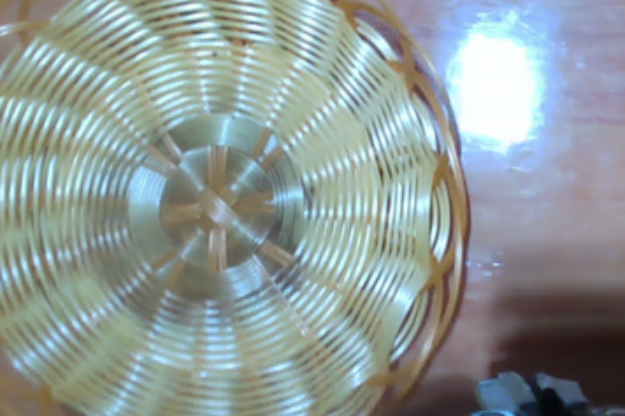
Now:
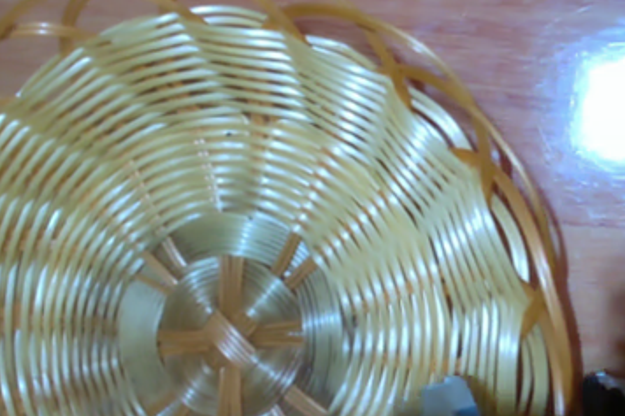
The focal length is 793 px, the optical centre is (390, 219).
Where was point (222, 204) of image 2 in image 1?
[209, 107]
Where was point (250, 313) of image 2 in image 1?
[233, 188]
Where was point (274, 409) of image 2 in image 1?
[253, 258]
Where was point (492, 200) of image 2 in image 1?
[413, 97]
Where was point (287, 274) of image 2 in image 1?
[260, 159]
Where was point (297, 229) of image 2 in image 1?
[269, 124]
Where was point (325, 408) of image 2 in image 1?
[291, 254]
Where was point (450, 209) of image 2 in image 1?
[382, 106]
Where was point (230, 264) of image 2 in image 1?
[217, 151]
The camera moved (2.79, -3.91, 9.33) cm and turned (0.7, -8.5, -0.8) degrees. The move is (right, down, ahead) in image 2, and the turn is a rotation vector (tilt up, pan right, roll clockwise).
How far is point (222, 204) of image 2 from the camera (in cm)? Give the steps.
In image 1: (209, 107)
Lens distortion: small
With the camera's turn undone = (209, 107) rotated by (-0.7, 8.5, 0.8) degrees = (331, 118)
Parallax in x = 331 - 222 = 109 px
Pixels from centre = 331 - 390 = -59 px
Depth = (focal length * move right - pixels from centre * move ahead) / parallax = (793 * 2.79 - (-59) * 9.33) / 109 = (2212.47 - (-550.47)) / 109 = 2762.94 / 109 = 25.3 cm
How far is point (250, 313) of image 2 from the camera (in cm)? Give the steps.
In image 1: (233, 188)
Lens distortion: small
With the camera's turn undone = (233, 188) rotated by (-0.7, 8.5, 0.8) degrees = (353, 197)
Parallax in y = 197 - 313 = -116 px
Pixels from centre = 197 - 219 = -22 px
Depth = (focal length * move down - pixels from centre * move ahead) / parallax = (793 * (-3.91) - (-22) * 9.33) / (-116) = (-3100.63 - (-205.26)) / (-116) = -2895.37 / (-116) = 25.0 cm
